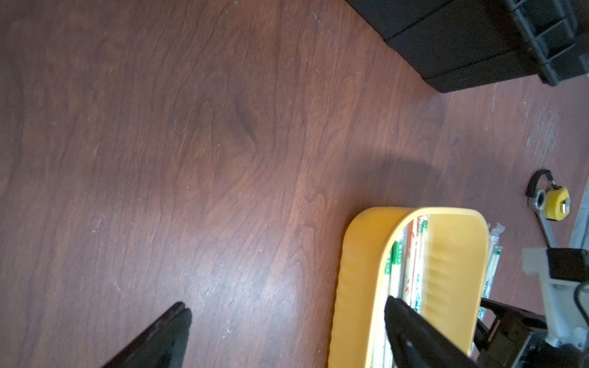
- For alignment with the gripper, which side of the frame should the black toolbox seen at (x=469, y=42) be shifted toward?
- Left.
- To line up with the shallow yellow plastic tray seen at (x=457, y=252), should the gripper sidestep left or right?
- Right.
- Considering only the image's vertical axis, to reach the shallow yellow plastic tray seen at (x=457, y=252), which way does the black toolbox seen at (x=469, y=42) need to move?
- Down.
